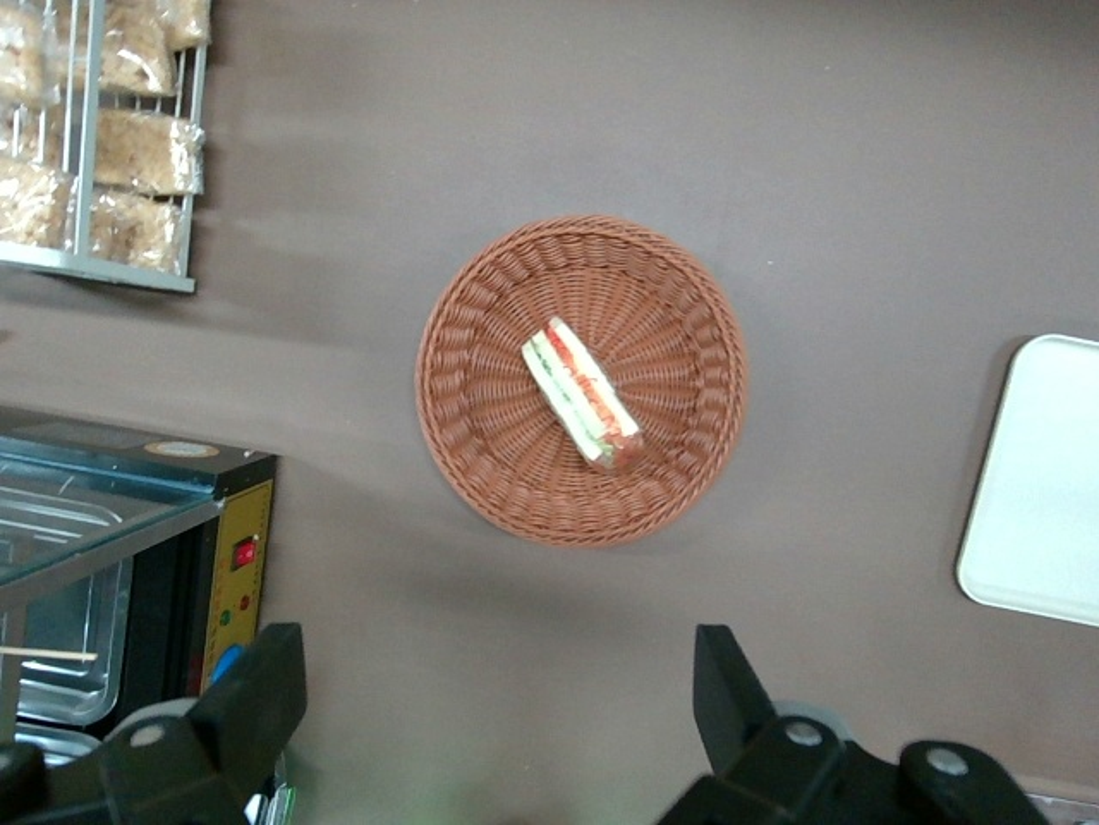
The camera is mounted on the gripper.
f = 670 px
1. 51 cm wide hole, the reddish-brown wicker basket seen at x=649, y=313 pass or not
a: No
b: Yes
b
2. Need depth of the reddish-brown wicker basket seen at x=649, y=313 from the camera.
a: 38.4 cm
b: 62.2 cm
b
